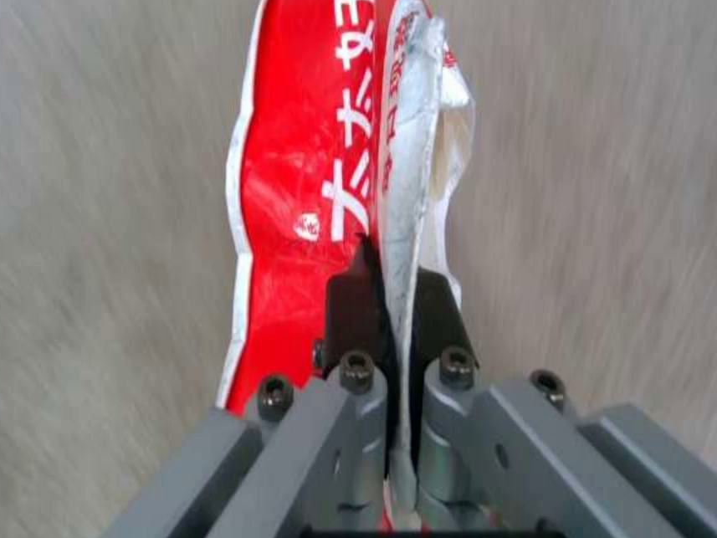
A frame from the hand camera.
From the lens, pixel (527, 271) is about 216 millimeters away.
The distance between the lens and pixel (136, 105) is 247 millimeters.
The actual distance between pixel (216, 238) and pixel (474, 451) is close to 192 millimeters.
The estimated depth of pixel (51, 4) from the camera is 270 millimeters.
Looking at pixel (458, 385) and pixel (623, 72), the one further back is pixel (623, 72).
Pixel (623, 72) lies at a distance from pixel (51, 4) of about 360 millimeters.
